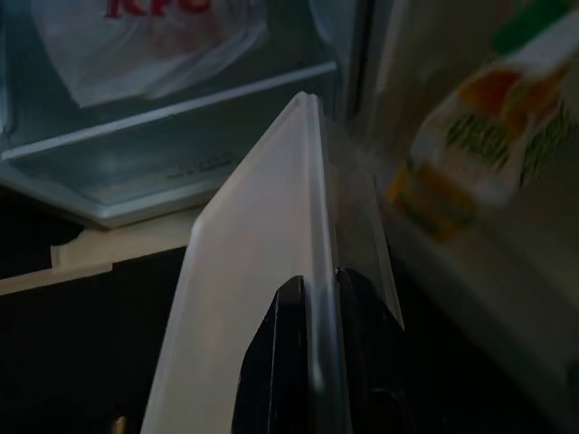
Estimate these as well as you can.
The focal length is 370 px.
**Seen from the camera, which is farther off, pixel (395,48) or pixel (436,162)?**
Pixel (395,48).

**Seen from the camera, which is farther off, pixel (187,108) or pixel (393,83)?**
Pixel (187,108).

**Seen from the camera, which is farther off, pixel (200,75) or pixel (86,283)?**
Pixel (86,283).

